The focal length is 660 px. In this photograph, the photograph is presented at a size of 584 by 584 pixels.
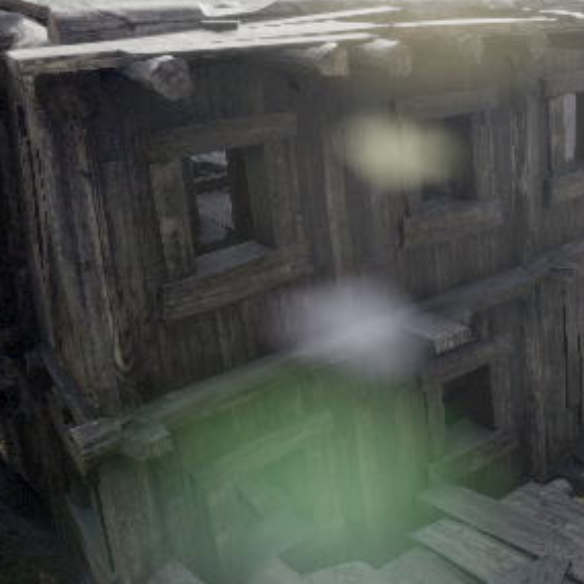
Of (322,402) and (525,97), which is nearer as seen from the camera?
(322,402)

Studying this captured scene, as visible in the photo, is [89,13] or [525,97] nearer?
[89,13]

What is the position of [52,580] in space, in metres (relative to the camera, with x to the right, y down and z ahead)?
(-3.24, 3.94, 10.14)

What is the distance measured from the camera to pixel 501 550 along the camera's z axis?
5.62 metres

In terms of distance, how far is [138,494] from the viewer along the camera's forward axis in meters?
5.43

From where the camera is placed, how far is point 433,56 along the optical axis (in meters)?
4.79

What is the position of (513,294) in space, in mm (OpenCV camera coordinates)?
(2463, 6, 7021)

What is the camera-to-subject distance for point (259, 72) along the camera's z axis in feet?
17.0

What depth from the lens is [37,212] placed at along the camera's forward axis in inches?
224

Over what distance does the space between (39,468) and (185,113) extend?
5055 mm

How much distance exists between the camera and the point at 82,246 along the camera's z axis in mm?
4856

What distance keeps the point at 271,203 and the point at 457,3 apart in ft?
9.05

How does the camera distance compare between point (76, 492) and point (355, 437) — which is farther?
point (76, 492)

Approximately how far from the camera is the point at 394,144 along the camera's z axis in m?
6.00

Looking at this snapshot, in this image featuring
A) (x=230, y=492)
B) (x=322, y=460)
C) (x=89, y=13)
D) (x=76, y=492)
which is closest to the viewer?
(x=89, y=13)

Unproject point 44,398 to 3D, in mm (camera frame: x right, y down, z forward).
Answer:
(-2464, 1033, 7237)

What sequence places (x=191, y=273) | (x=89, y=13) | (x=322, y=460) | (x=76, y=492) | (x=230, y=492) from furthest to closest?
(x=76, y=492)
(x=322, y=460)
(x=230, y=492)
(x=191, y=273)
(x=89, y=13)

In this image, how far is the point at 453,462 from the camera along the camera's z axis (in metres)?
7.19

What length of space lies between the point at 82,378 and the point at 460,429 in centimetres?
427

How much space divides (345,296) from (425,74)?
88.6 inches

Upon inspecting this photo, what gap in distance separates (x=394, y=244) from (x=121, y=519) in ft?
10.7

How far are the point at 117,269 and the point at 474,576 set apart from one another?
3686 millimetres

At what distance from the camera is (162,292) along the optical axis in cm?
514
